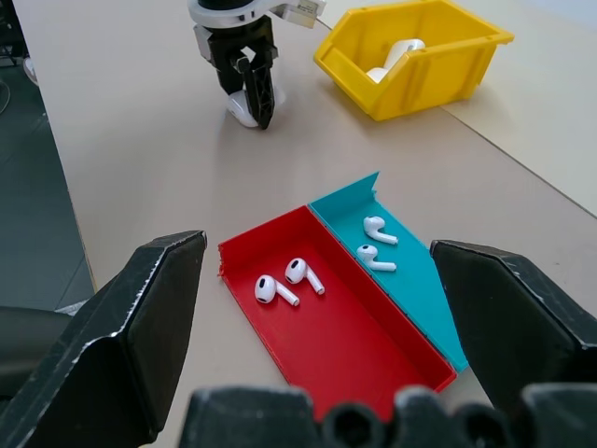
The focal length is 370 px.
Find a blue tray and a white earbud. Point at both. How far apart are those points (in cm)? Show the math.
Blue tray: at (345, 223), depth ~ 29.8 cm
White earbud: at (266, 287), depth ~ 24.6 cm
Offset across the image ~ 7.3 cm
Depth offset = 29.8 - 24.6 = 5.2 cm
Total distance = sqrt(offset across the image**2 + depth offset**2) = sqrt(7.3**2 + 5.2**2) = 9.0 cm
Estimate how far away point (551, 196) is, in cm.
32.7
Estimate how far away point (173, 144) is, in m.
0.362
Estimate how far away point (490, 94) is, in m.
0.442
